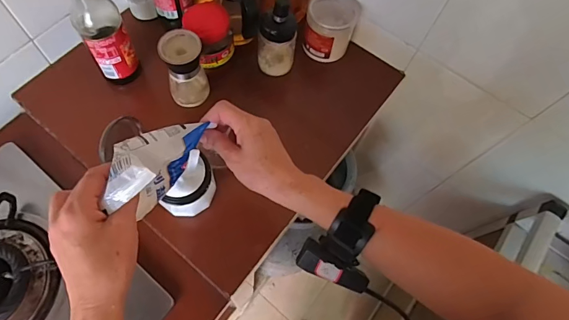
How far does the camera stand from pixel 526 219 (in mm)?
745

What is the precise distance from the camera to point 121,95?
2.201 feet

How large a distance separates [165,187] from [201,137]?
0.068 metres

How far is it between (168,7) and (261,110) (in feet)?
0.979

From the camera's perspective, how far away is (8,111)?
0.629 m

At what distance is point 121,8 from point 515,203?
853 millimetres

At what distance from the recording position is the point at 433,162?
3.420 ft

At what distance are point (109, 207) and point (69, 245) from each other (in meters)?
0.042

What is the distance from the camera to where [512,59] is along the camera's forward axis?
74.6 centimetres

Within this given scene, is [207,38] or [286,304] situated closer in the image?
[207,38]

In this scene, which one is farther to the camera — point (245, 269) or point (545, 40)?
point (545, 40)

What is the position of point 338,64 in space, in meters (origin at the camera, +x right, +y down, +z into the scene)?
(0.104, -0.190, 0.744)

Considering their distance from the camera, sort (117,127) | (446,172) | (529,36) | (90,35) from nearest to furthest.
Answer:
(117,127)
(90,35)
(529,36)
(446,172)

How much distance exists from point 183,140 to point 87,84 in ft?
1.258

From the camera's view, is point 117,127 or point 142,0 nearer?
point 117,127

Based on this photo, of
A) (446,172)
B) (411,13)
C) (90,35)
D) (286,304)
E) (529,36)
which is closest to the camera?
(90,35)

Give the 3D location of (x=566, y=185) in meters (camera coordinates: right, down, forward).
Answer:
(0.488, 0.042, 0.704)

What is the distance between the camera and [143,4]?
2.261 feet

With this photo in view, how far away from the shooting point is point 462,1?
0.788 metres

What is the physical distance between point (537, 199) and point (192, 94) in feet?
2.140

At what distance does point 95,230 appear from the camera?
305 millimetres

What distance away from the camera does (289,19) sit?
1.900 ft

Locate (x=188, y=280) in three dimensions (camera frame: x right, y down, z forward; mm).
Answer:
(-147, 180, 583)
